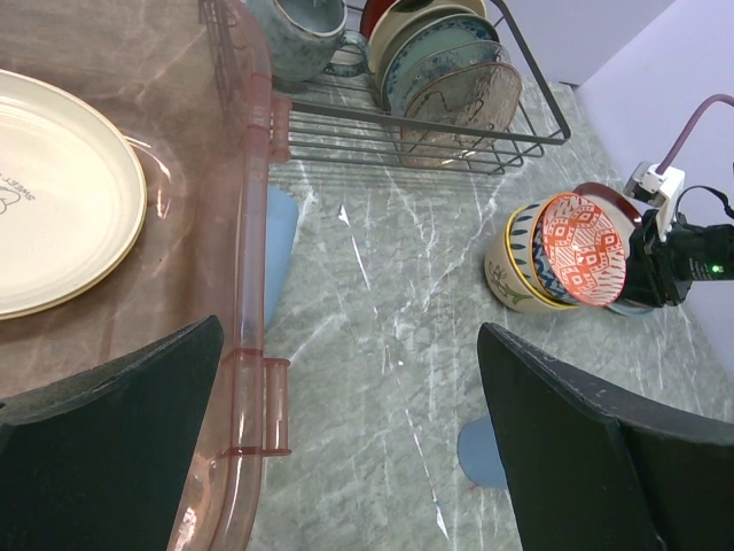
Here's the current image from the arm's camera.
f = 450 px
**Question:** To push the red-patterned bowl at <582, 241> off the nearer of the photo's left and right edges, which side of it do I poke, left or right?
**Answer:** left

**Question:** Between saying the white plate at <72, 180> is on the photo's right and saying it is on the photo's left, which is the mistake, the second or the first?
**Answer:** the first

